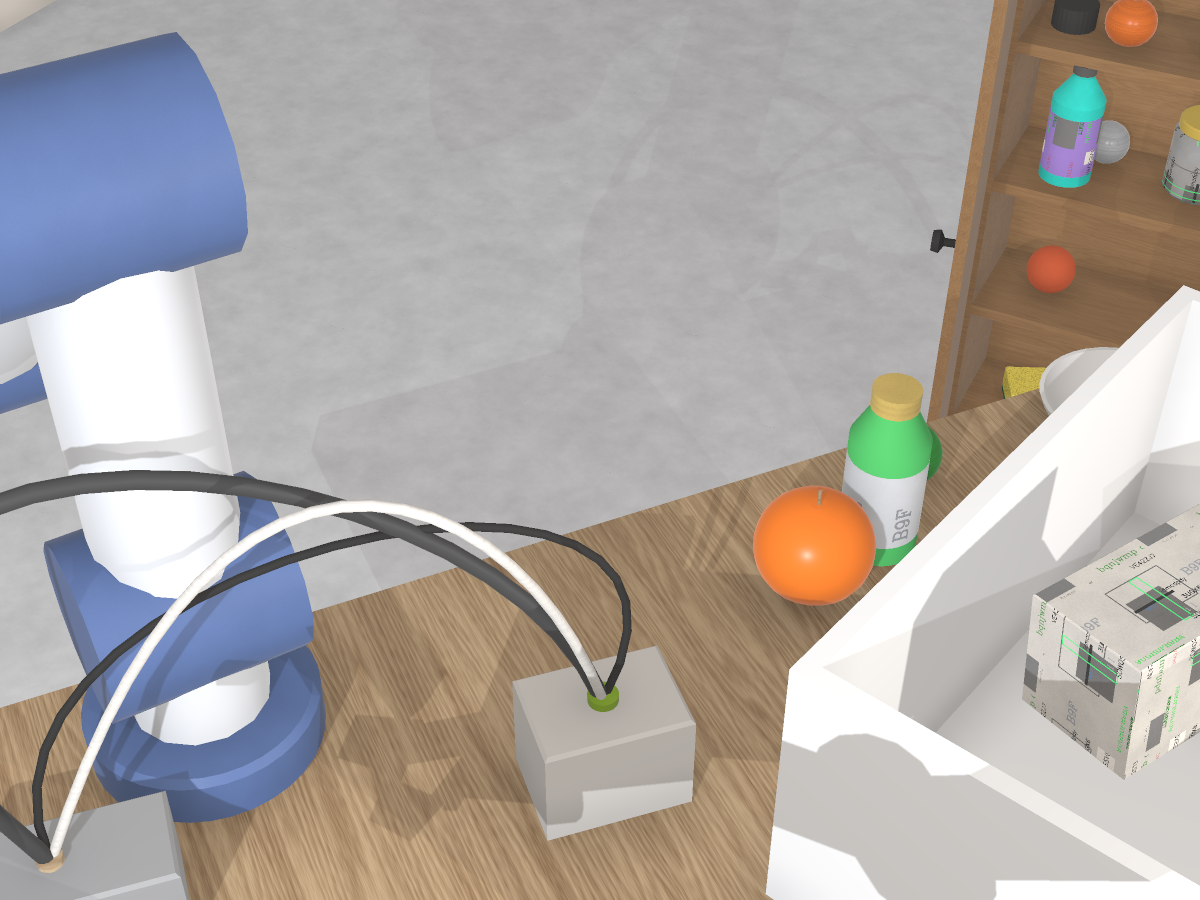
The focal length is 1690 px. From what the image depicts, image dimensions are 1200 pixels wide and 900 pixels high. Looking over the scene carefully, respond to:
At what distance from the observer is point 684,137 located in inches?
124.27

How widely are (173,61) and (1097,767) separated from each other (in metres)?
0.608

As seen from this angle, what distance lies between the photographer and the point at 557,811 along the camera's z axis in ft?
2.902

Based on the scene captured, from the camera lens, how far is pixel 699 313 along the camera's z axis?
272.4 centimetres

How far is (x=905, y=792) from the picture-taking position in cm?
75.4

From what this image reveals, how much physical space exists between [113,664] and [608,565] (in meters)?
0.247

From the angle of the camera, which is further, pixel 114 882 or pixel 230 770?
pixel 230 770

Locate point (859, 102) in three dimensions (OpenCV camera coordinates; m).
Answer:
(0.499, -0.669, 3.260)

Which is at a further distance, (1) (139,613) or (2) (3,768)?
(2) (3,768)

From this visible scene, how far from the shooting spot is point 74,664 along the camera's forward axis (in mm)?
2140

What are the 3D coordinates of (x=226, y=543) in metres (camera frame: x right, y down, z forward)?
(-0.186, 0.047, 0.843)

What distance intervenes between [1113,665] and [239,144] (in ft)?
8.569

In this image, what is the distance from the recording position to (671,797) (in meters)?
0.909

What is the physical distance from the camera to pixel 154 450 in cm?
77.9

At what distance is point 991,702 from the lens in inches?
38.20

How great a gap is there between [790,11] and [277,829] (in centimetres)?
294.0

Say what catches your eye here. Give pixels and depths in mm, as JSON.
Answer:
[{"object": "box", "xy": [1123, 648], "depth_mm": 775}]

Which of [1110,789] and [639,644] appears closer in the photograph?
[1110,789]
